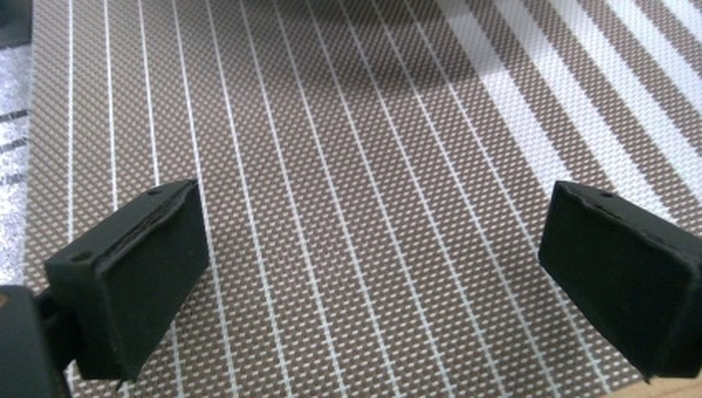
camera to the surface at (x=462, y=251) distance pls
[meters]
About 0.104m.
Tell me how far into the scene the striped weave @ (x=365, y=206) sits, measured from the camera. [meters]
About 0.109m.
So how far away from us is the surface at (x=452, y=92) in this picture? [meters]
About 0.127m.
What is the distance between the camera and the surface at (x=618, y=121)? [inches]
About 4.8in.
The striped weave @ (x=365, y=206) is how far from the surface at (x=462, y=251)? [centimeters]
About 3.1cm.
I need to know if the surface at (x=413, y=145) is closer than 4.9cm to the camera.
No.
